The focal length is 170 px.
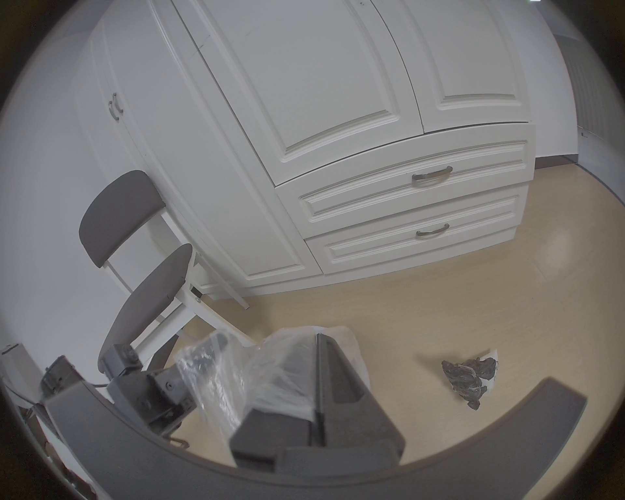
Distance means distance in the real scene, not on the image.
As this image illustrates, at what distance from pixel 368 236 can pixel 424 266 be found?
26.6 cm

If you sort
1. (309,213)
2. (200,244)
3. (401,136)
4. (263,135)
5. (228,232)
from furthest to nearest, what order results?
1. (200,244)
2. (228,232)
3. (309,213)
4. (263,135)
5. (401,136)

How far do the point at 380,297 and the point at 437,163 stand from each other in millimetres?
445

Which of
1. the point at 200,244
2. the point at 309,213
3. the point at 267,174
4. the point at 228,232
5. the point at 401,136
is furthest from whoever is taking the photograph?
the point at 200,244

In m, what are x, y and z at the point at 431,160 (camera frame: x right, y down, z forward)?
(0.284, -0.212, 0.322)

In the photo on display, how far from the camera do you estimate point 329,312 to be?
601mm

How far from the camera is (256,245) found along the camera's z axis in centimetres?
59.1

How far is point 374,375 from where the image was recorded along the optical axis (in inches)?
14.87

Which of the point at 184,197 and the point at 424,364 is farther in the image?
the point at 184,197

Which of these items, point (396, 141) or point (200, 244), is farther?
point (200, 244)

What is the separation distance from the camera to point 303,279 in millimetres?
695

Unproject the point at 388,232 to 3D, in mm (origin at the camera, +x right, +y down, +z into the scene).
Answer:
(230, -54, 487)

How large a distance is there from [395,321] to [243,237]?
0.576 m

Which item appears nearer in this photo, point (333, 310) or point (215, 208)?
point (215, 208)

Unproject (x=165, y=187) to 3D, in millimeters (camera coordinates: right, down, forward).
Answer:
(-527, -224, 462)

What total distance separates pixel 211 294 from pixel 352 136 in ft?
3.472

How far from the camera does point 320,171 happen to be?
38.6 cm

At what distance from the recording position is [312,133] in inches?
13.34

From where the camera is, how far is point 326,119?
316 mm

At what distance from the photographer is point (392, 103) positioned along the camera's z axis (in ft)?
0.884

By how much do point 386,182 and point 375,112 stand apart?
0.165 m

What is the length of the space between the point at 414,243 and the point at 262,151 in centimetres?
51.9

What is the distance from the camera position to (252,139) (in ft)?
1.173
